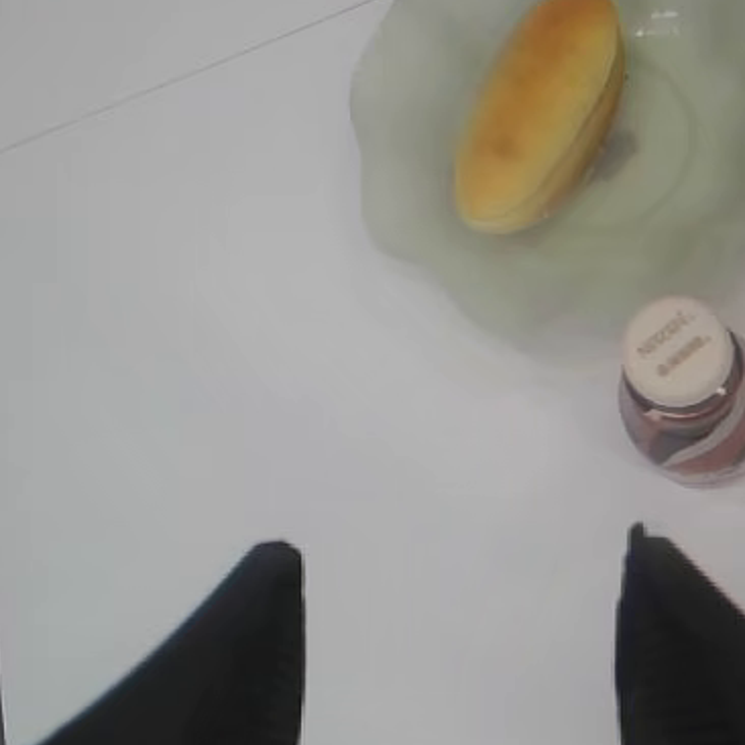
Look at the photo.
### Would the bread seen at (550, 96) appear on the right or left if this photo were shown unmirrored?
Right

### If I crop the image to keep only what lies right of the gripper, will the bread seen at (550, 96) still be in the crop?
Yes

